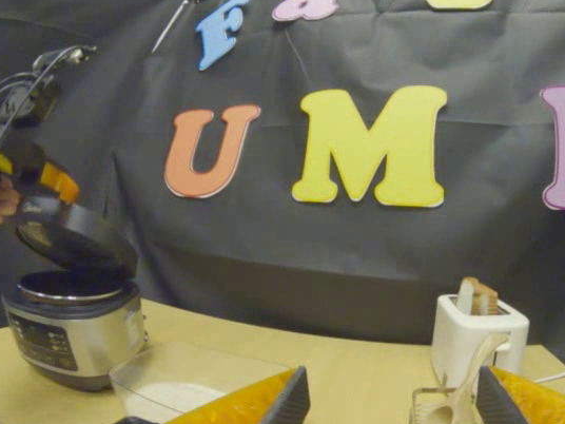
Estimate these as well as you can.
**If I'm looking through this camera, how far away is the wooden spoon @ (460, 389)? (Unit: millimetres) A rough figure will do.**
306 millimetres

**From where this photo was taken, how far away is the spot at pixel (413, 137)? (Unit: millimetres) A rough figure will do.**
706 millimetres

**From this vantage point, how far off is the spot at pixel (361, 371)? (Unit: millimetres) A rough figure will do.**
582 millimetres

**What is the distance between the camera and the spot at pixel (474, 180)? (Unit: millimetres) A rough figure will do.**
625 millimetres

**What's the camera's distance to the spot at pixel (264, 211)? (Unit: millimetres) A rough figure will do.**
877 millimetres

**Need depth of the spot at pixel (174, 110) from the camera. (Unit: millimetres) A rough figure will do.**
1110 millimetres

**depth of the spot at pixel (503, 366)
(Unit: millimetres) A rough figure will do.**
385 millimetres

